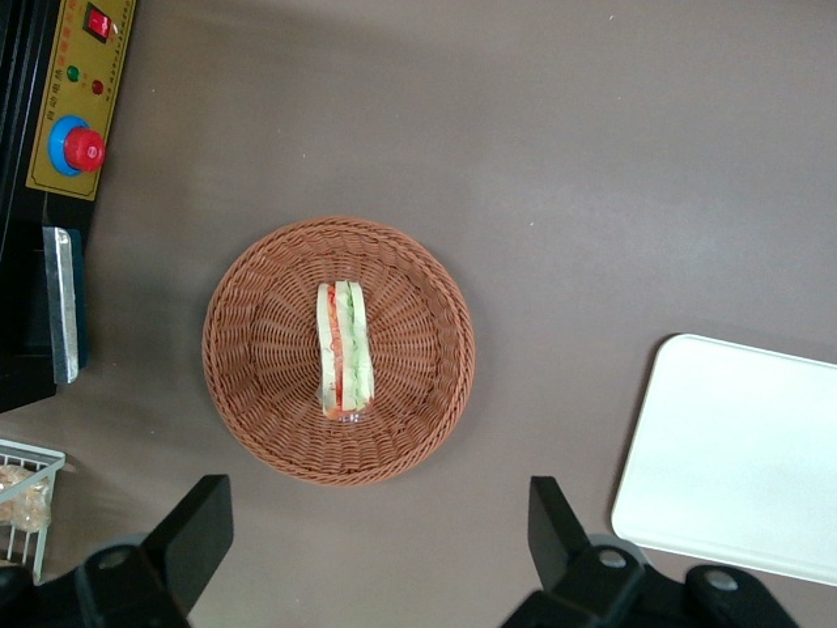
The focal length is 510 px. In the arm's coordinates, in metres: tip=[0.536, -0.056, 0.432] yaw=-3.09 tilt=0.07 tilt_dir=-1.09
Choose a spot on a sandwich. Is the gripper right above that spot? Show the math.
Sandwich: at (344, 349)
Where the gripper would land: (419, 328)
Offset right in the image ~ -0.073 m
Offset up in the image ~ -0.011 m
Image right, in the arm's axes = (cos(yaw), sin(yaw)) = (cos(-3.09), sin(-3.09)) = (-0.999, -0.052)
Image up, in the arm's axes = (-sin(yaw), cos(yaw)) = (0.052, -0.999)
Move = offset right * image right + offset up * image up = -0.073 * (-0.999, -0.052) + (-0.011) * (0.052, -0.999) = (0.072, 0.015) m
New position = tip + move = (0.536, -0.056) + (0.072, 0.015) = (0.608, -0.041) m
Distance to move = sqrt(0.072**2 + 0.015**2) = 0.074 m
Lined up (within 0.02 m)? 0.074 >= 0.02, so no
